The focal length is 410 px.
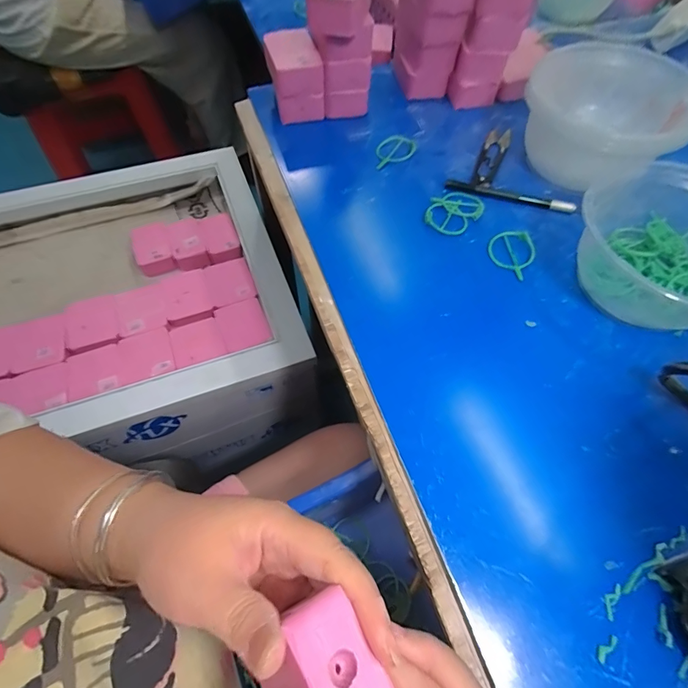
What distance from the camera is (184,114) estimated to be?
121.7cm

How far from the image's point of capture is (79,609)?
0.200 meters

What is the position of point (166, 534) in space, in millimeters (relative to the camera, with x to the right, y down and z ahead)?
(-80, 86, 183)

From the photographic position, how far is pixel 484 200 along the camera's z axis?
363 millimetres

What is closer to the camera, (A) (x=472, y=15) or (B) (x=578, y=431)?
(B) (x=578, y=431)

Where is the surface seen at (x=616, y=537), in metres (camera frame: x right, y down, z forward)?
(0.153, 0.109, 0.228)

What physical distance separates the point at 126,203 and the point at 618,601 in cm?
70.8

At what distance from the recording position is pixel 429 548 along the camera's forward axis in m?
0.228

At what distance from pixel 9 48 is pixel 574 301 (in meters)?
1.280

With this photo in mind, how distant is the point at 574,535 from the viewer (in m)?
0.228

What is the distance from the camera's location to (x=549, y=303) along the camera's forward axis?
31.1cm

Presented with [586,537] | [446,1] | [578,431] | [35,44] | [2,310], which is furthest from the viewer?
[35,44]

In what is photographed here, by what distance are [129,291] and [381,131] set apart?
0.366m

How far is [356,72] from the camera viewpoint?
38.9cm

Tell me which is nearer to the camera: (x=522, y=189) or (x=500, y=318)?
(x=500, y=318)

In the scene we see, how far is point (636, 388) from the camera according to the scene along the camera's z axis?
27.5 cm

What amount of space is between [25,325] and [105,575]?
1.385ft

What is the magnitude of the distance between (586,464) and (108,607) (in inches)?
11.05

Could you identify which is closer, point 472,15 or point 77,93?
point 472,15

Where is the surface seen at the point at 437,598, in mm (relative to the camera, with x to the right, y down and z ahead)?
(50, 136, 218)

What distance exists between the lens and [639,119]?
0.361m

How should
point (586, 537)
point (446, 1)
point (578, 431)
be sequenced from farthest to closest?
point (446, 1) → point (578, 431) → point (586, 537)

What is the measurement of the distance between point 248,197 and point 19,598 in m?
0.512
